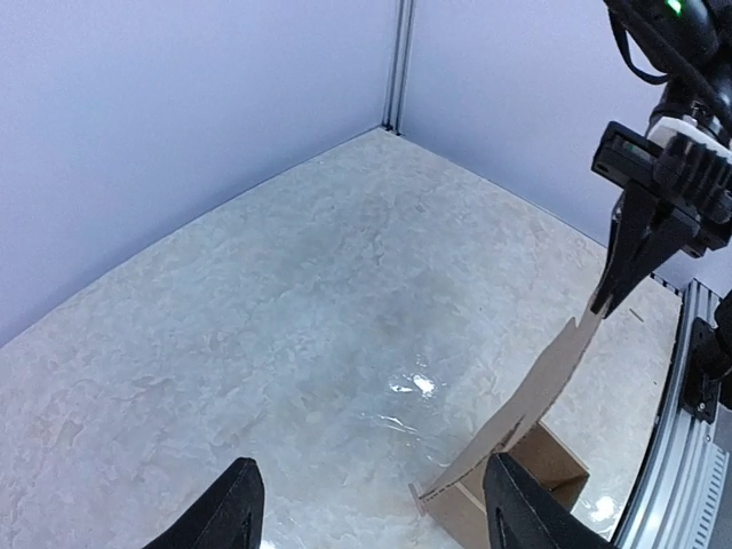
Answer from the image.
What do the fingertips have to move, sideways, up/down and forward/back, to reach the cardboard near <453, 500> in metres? The move is 0.068 m right, 0.200 m down and 0.114 m forward.
